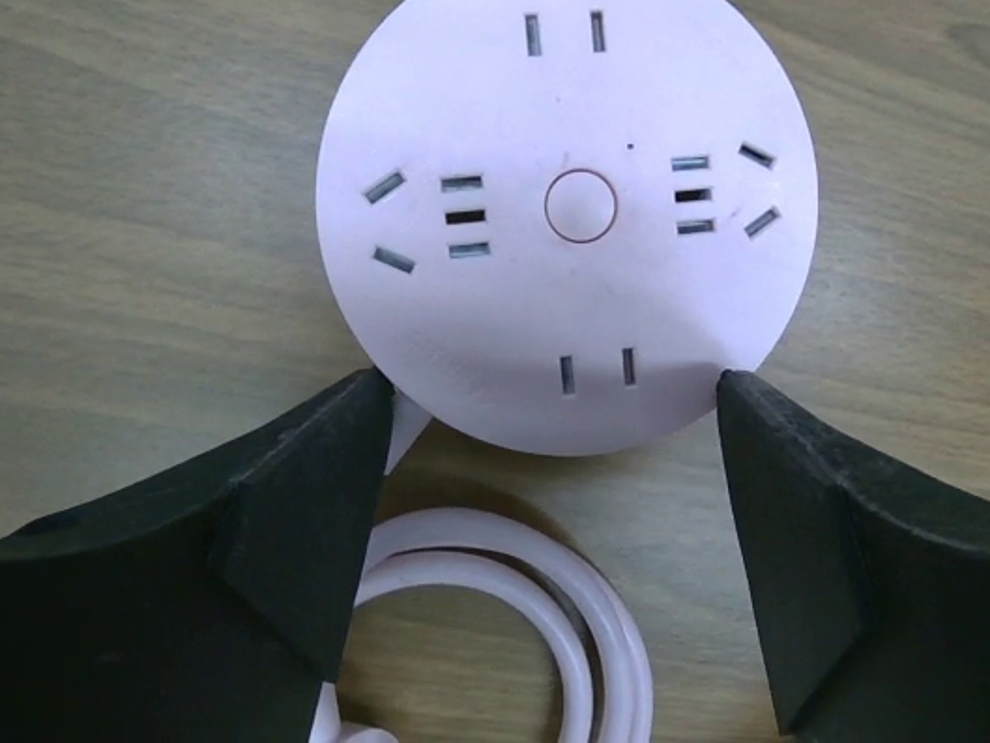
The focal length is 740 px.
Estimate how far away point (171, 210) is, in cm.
15.7
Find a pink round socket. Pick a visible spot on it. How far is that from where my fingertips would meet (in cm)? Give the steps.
Where the fingertips would meet: at (554, 384), depth ~ 14.9 cm
Pink round socket: at (564, 191), depth ~ 13.7 cm
Forward = object depth - fingertip depth = 13.7 - 14.9 = -1.2 cm
Right of the fingertips ~ 0.2 cm
Down from the fingertips ~ -3.7 cm
Straight-line distance = sqrt(forward**2 + right**2 + down**2) = sqrt((-1.2)**2 + 0.2**2 + (-3.7)**2) = 3.9 cm
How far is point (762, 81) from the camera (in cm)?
14.0
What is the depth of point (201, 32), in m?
0.155
